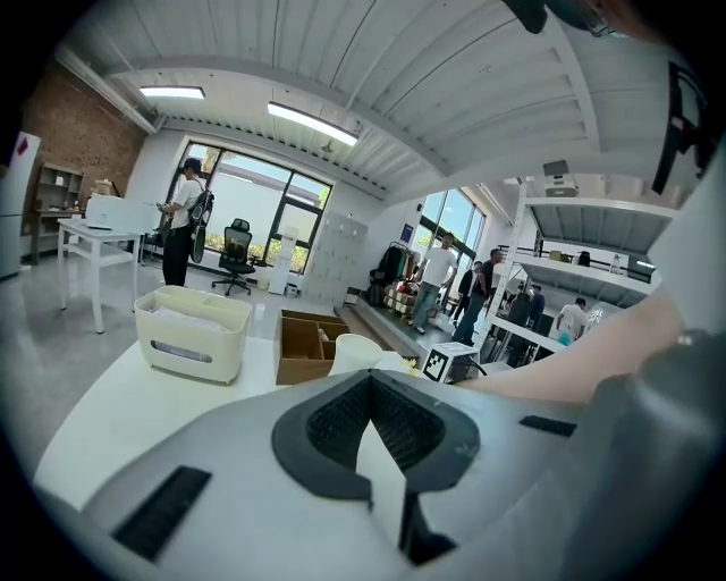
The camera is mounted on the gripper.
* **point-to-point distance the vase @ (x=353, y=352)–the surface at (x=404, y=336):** 2.33 m
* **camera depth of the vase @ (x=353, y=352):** 0.19 m
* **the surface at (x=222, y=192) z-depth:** 2.67 m
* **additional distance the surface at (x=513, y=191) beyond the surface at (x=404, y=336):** 1.57 m
